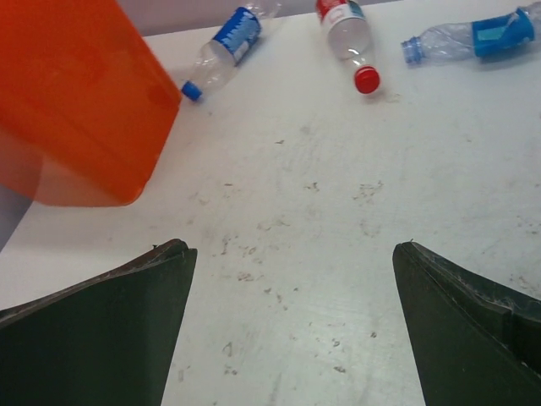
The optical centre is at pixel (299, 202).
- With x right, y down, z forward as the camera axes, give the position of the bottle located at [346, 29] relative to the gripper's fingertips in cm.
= 6.6, -25.3, 34.7
